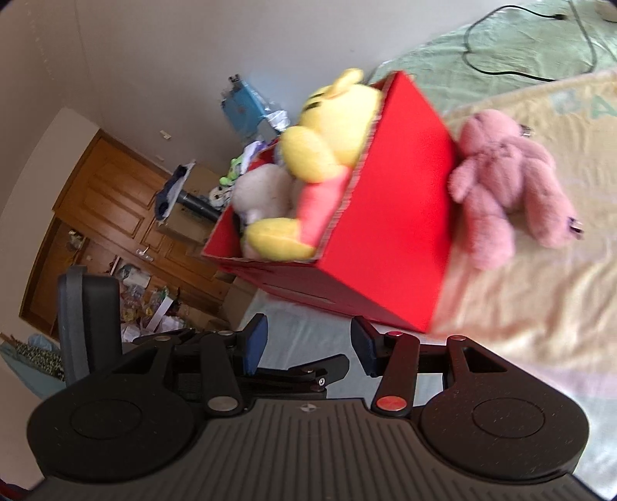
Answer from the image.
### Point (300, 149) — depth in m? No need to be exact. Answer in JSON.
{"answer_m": 0.2}

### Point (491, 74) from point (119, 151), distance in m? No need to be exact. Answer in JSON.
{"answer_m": 2.8}

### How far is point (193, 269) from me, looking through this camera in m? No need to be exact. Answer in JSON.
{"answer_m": 2.5}

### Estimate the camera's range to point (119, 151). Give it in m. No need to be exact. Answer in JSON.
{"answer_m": 2.1}

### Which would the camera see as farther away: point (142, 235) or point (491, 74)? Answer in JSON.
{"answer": "point (142, 235)"}

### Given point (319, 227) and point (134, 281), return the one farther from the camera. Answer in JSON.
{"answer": "point (134, 281)"}

